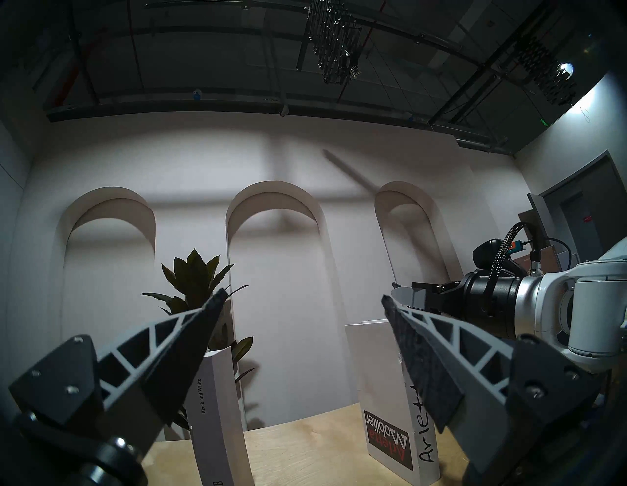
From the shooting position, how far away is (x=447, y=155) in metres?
2.763

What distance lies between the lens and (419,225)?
246.4 centimetres

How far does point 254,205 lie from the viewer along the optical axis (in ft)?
6.812

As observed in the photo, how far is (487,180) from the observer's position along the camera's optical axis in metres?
3.140

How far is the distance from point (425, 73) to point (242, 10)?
336.7 cm

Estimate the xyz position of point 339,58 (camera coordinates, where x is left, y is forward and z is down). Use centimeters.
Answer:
(-15.0, 100.6, -84.3)

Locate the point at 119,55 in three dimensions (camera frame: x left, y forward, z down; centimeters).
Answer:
(267.8, 260.8, -263.9)

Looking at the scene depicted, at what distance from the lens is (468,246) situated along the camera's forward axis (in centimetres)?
227.5

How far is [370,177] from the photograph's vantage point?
2277 mm

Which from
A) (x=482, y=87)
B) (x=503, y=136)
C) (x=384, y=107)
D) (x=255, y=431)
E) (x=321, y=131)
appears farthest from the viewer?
(x=384, y=107)

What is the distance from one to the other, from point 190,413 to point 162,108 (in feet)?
8.295

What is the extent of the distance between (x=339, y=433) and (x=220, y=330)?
1089 mm

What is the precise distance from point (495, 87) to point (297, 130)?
474.8cm

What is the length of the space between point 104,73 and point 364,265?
4475 millimetres

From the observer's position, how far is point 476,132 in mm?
3293

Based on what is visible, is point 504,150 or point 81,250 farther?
point 504,150

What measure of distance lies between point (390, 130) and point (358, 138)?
0.497 meters

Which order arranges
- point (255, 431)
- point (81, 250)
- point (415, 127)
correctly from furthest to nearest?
point (415, 127), point (81, 250), point (255, 431)

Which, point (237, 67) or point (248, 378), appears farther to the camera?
point (237, 67)

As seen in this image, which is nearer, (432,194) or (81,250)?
(81,250)

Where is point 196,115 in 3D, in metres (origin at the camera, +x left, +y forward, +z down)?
(1.008, 2.038, -1.141)

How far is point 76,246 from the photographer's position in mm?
1557

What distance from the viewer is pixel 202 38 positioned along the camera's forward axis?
9.194 feet
